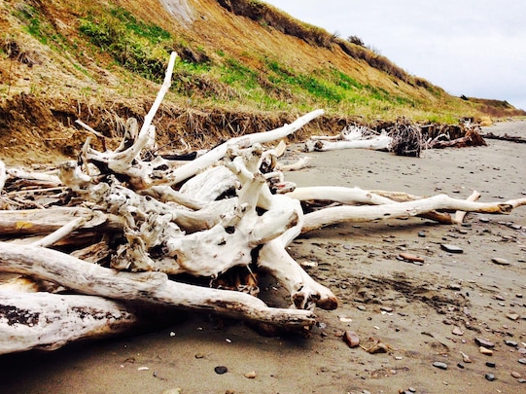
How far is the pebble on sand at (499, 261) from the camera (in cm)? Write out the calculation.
Endpoints: (491, 259), (510, 263)
Real size ≈ 18.9 cm
Size in the image = √((510 − 491)² + (263 − 259)²) = 19 px
Focal length ≈ 420 px
Distance = focal length × real size / size in the image = 420 × 18.9 / 19 = 417.8 cm
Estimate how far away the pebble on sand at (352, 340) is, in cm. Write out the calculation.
Endpoints: (351, 330), (351, 348)
Real size ≈ 10.3 cm
Size in the image = 348 − 330 = 18 px
Distance = focal length × real size / size in the image = 420 × 10.3 / 18 = 240.3 cm
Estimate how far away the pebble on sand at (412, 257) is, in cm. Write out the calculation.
Endpoints: (398, 255), (424, 261)
Real size ≈ 25.1 cm
Size in the image = √((424 − 398)² + (261 − 255)²) = 27 px
Distance = focal length × real size / size in the image = 420 × 25.1 / 27 = 390.4 cm
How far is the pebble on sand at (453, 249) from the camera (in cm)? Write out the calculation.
Endpoints: (440, 246), (463, 252)
Real size ≈ 24.7 cm
Size in the image = √((463 − 440)² + (252 − 246)²) = 24 px
Distance = focal length × real size / size in the image = 420 × 24.7 / 24 = 432.2 cm
